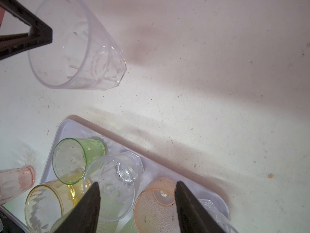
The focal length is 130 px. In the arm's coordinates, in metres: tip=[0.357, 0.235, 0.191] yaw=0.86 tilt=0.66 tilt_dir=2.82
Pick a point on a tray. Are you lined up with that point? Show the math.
Tray: pixel (160, 166)
Spot straight below the gripper: (162, 153)
Offset right in the image ≈ -0.004 m
Offset up in the image ≈ -0.022 m
Image right, in the arm's axes = (cos(yaw), sin(yaw)) = (cos(0.86), sin(0.86)) = (0.652, 0.758)
Image up, in the arm's axes = (-sin(yaw), cos(yaw)) = (-0.758, 0.652)
Move = offset right × image right + offset up × image up = -0.004 × (0.652, 0.758) + (-0.022) × (-0.758, 0.652) = (0.014, -0.017) m
Goal = tip + move = (0.357, 0.235) + (0.014, -0.017) = (0.371, 0.218) m
Distance to move = √(0.014² + (-0.017)²) = 0.022 m
Lined up (within 0.02 m)? 0.022 ≥ 0.02, so no
